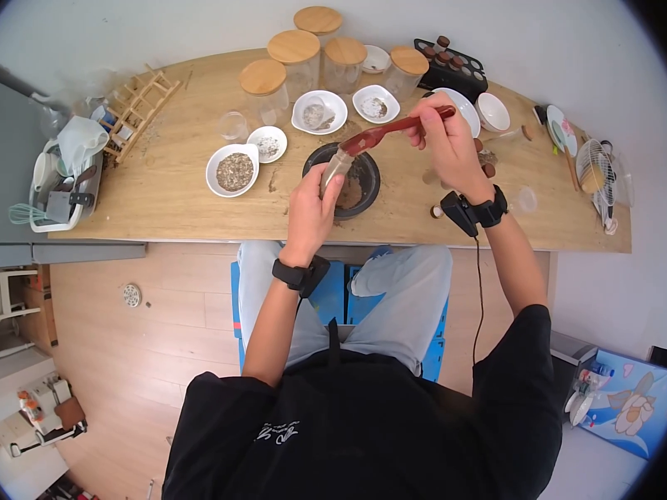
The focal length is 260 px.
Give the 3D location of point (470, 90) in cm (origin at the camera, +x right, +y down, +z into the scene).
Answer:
(36.2, -40.7, 49.8)

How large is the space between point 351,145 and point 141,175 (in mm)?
531

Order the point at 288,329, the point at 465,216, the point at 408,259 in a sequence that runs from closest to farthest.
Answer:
1. the point at 465,216
2. the point at 288,329
3. the point at 408,259

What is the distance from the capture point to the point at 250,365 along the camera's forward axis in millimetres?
341

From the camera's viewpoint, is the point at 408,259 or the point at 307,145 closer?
the point at 307,145

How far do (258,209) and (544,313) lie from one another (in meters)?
0.555

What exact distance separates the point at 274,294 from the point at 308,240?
3.60 inches

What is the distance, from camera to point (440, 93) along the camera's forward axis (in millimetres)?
217

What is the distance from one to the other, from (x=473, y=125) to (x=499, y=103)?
0.490 ft

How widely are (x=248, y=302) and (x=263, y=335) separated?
0.754 ft

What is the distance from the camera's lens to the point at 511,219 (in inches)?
10.60

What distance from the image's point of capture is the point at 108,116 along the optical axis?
1.447 feet

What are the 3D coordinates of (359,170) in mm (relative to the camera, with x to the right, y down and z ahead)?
(52, -151, 473)

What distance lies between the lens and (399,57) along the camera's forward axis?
41.1 centimetres

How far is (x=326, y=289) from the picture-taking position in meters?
1.097

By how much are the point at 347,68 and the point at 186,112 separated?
408 mm

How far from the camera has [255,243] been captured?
23.77 inches

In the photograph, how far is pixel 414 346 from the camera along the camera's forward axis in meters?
0.566

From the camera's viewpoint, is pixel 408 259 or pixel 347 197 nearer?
pixel 347 197

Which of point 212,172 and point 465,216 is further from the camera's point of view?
point 212,172

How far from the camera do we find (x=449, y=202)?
320mm

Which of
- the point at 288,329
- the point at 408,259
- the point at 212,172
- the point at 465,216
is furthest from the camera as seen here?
the point at 408,259

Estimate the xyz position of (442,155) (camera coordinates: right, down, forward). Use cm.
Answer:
(11.7, -10.0, 24.3)
